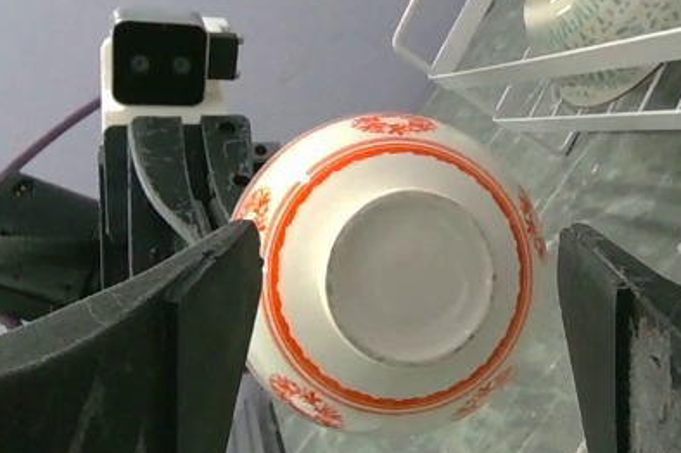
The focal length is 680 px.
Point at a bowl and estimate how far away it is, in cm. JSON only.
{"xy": [407, 274], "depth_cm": 18.4}
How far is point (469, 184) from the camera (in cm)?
19.7
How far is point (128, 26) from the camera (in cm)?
29.9
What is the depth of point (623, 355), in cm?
9.9
